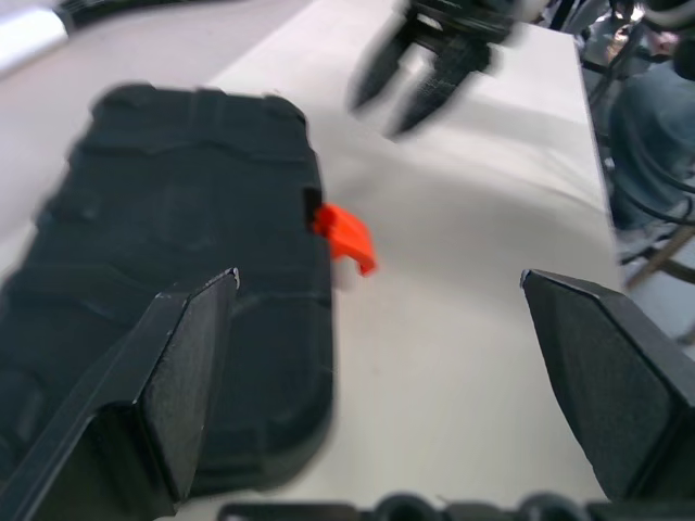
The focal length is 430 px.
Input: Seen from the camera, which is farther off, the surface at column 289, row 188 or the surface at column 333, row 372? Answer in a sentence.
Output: Checking the surface at column 289, row 188 against the surface at column 333, row 372, the farther from the camera turns out to be the surface at column 289, row 188.
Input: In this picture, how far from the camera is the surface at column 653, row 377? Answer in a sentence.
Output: Seen from the camera, the surface at column 653, row 377 lies at a depth of 6.2 cm.
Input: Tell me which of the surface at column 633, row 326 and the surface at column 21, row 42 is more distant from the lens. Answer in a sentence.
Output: Of the surface at column 633, row 326 and the surface at column 21, row 42, the more remote from the camera is the surface at column 21, row 42.
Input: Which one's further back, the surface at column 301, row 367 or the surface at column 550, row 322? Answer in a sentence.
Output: Between the surface at column 301, row 367 and the surface at column 550, row 322, the more distant from the lens is the surface at column 301, row 367.
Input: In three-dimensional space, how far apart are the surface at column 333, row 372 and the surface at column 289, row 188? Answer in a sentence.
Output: The direct distance between the surface at column 333, row 372 and the surface at column 289, row 188 works out to 10.7 cm.
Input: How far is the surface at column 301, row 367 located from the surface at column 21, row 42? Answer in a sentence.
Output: Taking depth into account, the surface at column 301, row 367 and the surface at column 21, row 42 are 39.9 cm apart.
